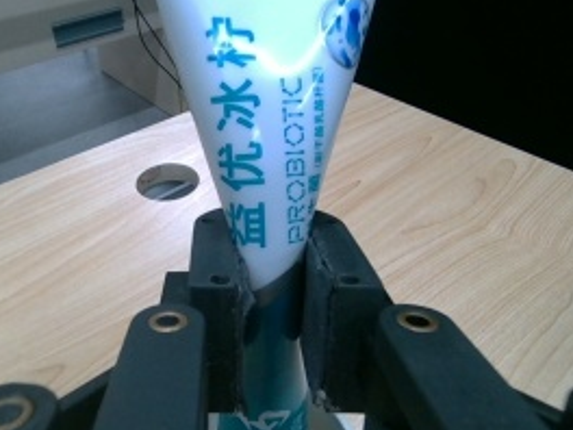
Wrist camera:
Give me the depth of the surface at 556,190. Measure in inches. around 15.0 in
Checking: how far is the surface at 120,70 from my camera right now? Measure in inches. around 72.3 in
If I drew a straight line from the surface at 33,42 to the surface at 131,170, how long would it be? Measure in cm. around 109.2 cm
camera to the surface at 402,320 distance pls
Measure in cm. around 7.5 cm
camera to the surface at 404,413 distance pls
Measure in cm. around 6.4 cm
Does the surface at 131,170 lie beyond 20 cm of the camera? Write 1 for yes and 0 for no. 1
